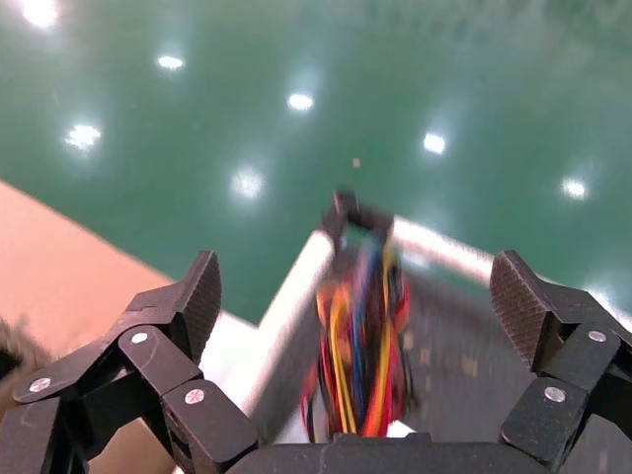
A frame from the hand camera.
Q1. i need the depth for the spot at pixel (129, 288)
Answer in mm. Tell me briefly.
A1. The spot at pixel (129, 288) sits 430 mm from the camera.

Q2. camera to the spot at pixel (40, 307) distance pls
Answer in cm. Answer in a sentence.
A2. From where the picture was taken, the spot at pixel (40, 307) is about 37.9 cm away.

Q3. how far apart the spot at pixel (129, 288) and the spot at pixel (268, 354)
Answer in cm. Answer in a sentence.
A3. The distance of the spot at pixel (129, 288) from the spot at pixel (268, 354) is about 16.3 cm.

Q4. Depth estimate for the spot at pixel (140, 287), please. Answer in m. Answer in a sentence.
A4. From the viewpoint of this photo, the spot at pixel (140, 287) is 0.435 m away.

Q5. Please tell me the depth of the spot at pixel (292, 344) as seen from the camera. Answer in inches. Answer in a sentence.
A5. Seen from the camera, the spot at pixel (292, 344) lies at a depth of 17.4 in.

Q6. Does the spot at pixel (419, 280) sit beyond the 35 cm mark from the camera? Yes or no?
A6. yes

